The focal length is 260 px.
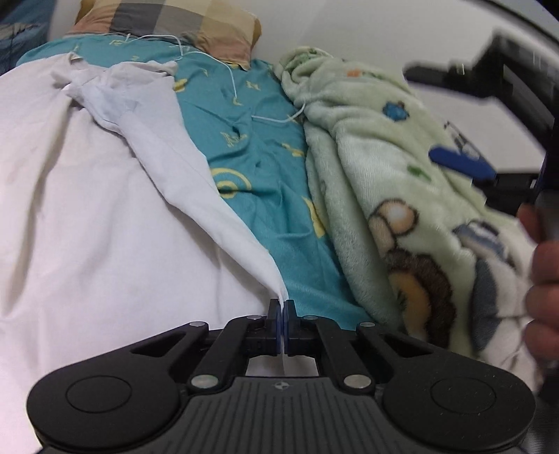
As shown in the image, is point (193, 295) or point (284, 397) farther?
point (193, 295)

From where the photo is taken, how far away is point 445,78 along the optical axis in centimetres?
10.1

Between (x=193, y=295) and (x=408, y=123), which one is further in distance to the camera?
(x=408, y=123)

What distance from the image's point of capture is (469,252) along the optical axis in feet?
0.773

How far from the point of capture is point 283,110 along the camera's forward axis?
612 mm

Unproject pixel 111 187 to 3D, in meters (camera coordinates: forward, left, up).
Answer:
(0.182, 0.142, 0.047)

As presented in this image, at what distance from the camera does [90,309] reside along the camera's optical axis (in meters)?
0.125

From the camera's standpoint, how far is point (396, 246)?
0.253 metres

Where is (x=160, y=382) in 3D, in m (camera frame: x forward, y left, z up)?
(0.058, 0.033, -0.037)

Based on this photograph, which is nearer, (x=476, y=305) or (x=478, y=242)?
(x=476, y=305)

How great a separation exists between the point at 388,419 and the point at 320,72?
0.689 meters

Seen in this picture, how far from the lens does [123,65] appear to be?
305 mm

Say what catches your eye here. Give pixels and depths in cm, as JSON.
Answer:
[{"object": "teal bedsheet", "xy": [259, 150], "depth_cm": 42.2}, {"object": "white shirt", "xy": [87, 217], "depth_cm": 15.3}]

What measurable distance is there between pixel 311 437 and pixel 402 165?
1.108ft

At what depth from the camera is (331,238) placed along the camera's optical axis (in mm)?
361

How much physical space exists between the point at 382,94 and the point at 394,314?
1.306ft

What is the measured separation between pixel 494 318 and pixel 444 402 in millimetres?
230

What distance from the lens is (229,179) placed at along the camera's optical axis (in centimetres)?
28.5
